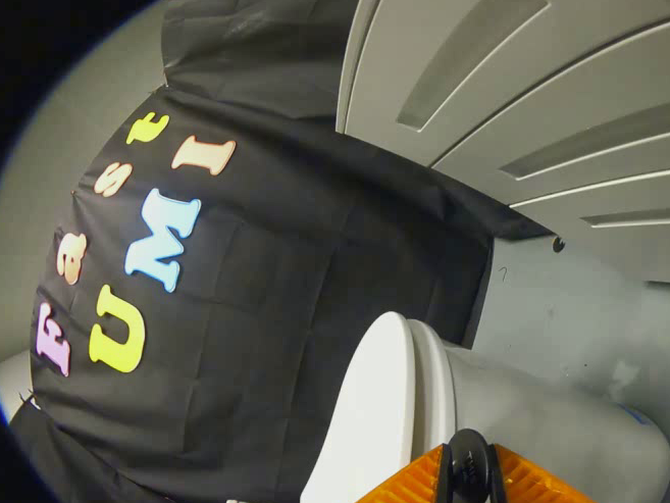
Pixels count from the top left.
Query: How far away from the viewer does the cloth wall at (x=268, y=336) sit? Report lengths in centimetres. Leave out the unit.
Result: 105.8
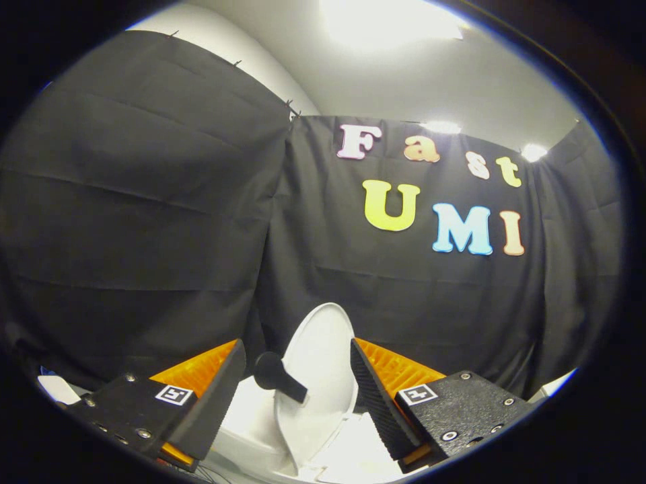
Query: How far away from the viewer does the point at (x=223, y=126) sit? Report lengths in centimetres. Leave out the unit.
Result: 82.5
